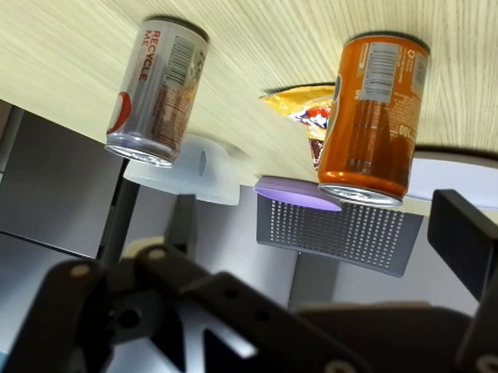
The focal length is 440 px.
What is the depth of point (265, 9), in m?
0.258
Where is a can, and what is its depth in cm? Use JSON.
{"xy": [165, 64], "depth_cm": 29.5}
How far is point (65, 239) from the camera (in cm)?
205.5
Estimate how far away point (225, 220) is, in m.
1.889
